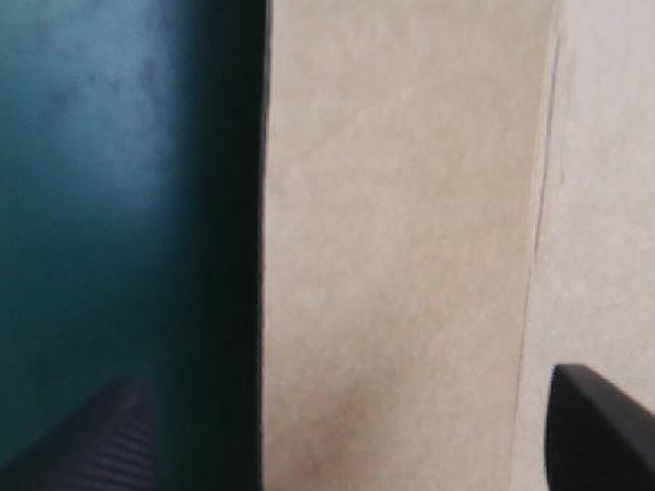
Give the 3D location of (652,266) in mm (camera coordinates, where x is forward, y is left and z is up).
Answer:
(217, -98, -6)

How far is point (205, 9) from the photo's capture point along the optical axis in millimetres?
156

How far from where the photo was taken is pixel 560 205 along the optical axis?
19.8 centimetres

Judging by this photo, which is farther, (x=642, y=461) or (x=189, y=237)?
(x=189, y=237)

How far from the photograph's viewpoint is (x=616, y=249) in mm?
210

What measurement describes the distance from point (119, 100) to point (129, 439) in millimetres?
77

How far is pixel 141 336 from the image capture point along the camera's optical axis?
165mm

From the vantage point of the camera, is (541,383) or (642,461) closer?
(642,461)

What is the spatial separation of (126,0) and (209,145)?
1.34 inches

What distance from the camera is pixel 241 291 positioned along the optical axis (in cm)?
17.2

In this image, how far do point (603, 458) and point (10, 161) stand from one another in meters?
0.121

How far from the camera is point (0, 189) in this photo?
14.8 cm

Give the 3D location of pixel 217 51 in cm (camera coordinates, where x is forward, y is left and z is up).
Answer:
(15.9, 2.4, 4.3)

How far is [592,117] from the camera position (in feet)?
0.645

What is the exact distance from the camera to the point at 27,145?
0.487ft

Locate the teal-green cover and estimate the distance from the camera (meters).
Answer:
(28, 139), 0.148 meters

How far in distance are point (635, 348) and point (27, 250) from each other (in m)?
0.173

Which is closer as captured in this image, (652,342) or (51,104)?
(51,104)
